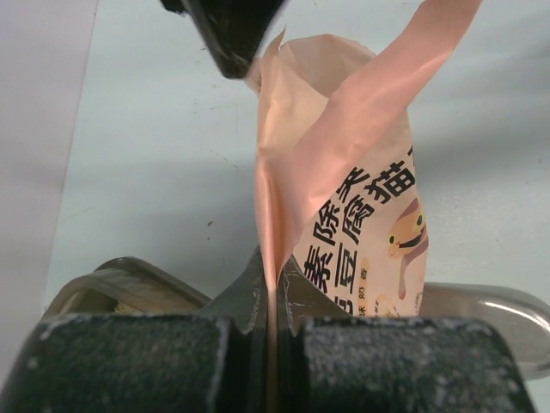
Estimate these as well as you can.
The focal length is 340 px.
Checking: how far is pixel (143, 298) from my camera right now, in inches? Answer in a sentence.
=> From where the picture was taken, pixel (143, 298) is about 13.2 inches away.
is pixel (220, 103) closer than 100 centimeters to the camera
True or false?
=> true
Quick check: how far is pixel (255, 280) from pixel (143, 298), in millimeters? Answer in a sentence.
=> The 3D distance between pixel (255, 280) and pixel (143, 298) comes to 273 millimeters.
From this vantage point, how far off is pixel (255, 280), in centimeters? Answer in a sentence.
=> Looking through the camera, pixel (255, 280) is about 10.3 centimeters away.
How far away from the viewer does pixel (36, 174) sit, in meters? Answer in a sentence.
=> Pixel (36, 174) sits 0.495 meters from the camera.
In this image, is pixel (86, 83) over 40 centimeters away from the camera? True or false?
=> true
